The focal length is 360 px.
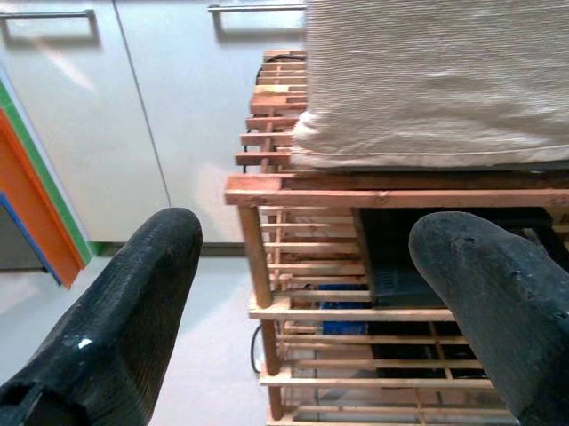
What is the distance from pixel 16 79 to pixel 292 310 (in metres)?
0.824

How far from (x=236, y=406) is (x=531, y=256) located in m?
0.863

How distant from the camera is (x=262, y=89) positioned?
0.557 metres

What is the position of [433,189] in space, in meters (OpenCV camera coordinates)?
(0.142, -0.017, 0.337)

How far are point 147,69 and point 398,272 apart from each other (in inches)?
26.21

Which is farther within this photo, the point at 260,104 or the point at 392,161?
the point at 260,104

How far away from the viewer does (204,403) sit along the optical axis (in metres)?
0.805

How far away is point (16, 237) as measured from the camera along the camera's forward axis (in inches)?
40.47

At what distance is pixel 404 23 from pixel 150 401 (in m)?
0.277

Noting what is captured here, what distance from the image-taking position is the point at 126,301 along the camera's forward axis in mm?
62

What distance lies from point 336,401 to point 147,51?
0.853m

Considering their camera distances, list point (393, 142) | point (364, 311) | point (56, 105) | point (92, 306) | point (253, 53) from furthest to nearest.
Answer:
point (56, 105)
point (253, 53)
point (364, 311)
point (393, 142)
point (92, 306)

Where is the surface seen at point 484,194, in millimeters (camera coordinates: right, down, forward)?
(184, -12, 325)

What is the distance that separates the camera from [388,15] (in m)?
0.255

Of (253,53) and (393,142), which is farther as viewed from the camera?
(253,53)

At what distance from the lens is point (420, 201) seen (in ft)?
1.091

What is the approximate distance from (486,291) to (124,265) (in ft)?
0.237

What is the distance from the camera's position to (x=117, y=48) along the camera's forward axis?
0.753 m

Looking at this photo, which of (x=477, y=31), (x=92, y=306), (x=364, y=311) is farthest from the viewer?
(x=364, y=311)

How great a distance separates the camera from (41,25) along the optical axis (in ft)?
2.404

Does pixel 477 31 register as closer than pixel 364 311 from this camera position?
Yes

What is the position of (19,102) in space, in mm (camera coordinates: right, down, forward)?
(-620, -249, 845)

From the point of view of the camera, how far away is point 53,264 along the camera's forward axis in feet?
3.326
